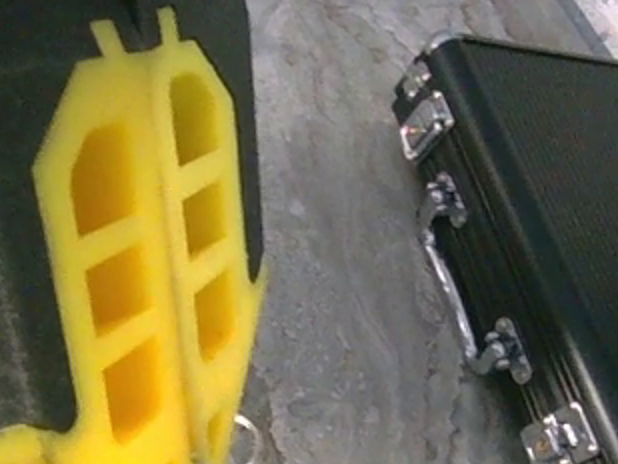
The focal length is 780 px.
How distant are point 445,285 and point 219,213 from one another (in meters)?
0.36

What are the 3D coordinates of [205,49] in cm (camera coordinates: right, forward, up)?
(-1.3, 9.6, 2.2)

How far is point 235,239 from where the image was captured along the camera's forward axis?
103 millimetres

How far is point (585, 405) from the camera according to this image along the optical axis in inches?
14.51

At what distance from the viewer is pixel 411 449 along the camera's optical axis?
38.4 centimetres

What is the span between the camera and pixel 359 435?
1.235 feet

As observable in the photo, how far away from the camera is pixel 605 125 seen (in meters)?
0.49

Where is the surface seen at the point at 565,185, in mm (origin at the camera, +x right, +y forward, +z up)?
(136, 443, 24)

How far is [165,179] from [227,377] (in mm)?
31

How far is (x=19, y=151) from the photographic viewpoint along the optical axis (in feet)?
0.21

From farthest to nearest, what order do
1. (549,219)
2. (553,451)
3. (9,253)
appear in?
1. (549,219)
2. (553,451)
3. (9,253)

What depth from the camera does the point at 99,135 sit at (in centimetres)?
7.8

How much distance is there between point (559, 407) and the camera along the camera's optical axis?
0.38m

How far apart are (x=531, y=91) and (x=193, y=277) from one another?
0.42 meters

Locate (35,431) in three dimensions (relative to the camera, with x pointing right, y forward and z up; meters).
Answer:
(-0.025, 0.068, -0.018)

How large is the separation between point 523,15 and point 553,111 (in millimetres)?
227

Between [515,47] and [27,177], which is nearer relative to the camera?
[27,177]

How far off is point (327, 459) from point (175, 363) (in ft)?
0.94

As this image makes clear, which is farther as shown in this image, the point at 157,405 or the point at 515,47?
the point at 515,47

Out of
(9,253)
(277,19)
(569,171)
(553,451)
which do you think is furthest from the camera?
(277,19)

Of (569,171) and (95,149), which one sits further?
(569,171)

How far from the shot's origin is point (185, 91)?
0.09m

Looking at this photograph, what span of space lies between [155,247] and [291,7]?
49.4 cm
